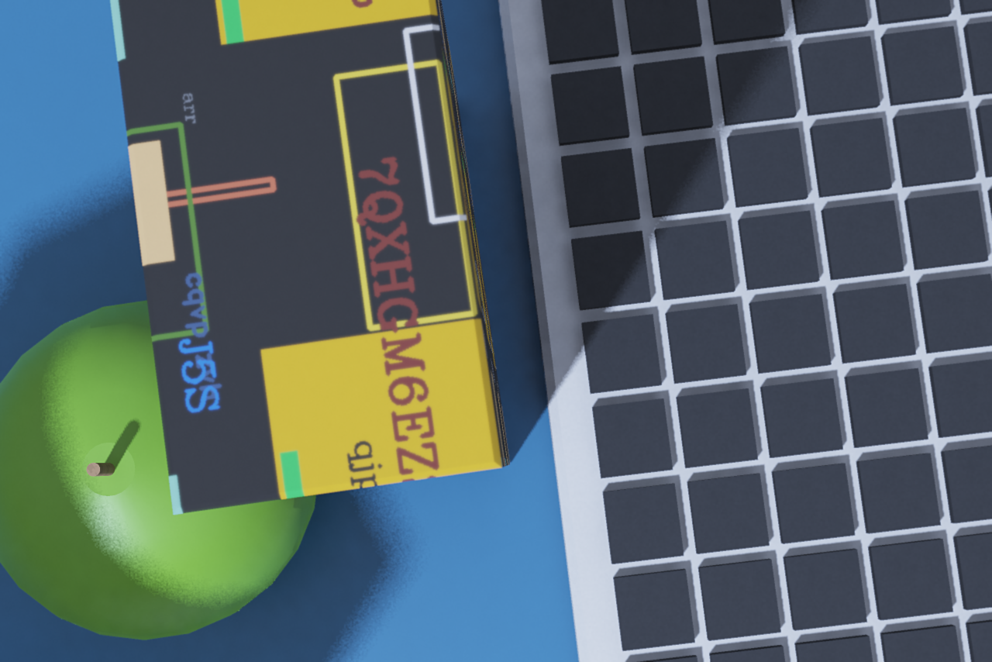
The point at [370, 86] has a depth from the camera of 17.7 cm.
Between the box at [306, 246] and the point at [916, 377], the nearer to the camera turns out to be the box at [306, 246].
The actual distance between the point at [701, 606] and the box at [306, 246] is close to 18.4 cm.
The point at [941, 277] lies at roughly 33.6 cm from the camera.
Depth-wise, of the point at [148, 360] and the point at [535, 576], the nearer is the point at [148, 360].
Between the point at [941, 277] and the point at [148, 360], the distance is 17.5 cm.
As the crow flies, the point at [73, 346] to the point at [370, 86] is 14.1 cm.
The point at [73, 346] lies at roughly 29.6 cm from the camera.
